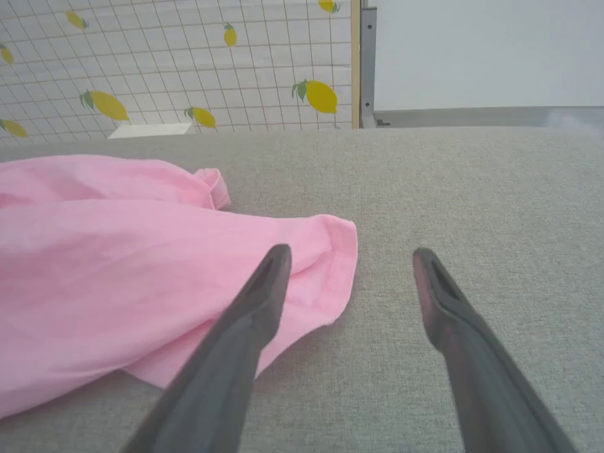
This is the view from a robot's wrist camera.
Input: Camera distance of the garment located at (x=94, y=265)? Round it. Answer in a sentence.
Output: The camera is separated from the garment located at (x=94, y=265) by 18 cm.
Input: Please give distance of the spot at pixel (x=321, y=177) from the spot at pixel (x=460, y=94). Round it. Answer in a sentence.
Output: The distance separating the spot at pixel (x=321, y=177) and the spot at pixel (x=460, y=94) is roughly 90 cm.
Input: From the camera's point of view, is the spot at pixel (x=313, y=168) or the spot at pixel (x=17, y=340) farther away? Answer in a sentence.
Output: Of the two, the spot at pixel (x=17, y=340) and the spot at pixel (x=313, y=168), the farther is the spot at pixel (x=313, y=168).
